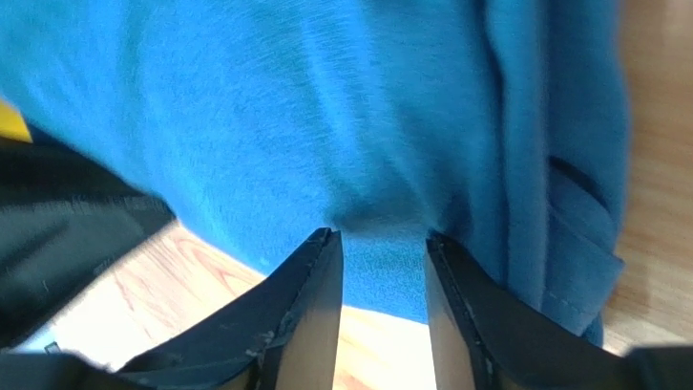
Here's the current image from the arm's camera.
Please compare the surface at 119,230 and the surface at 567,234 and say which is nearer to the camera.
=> The nearer one is the surface at 567,234.
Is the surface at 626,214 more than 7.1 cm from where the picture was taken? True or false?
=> True.
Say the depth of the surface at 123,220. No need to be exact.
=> That's 23 cm.
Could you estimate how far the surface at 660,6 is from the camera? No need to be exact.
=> Roughly 9 cm from the viewpoint.
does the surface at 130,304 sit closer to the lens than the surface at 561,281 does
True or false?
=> False.
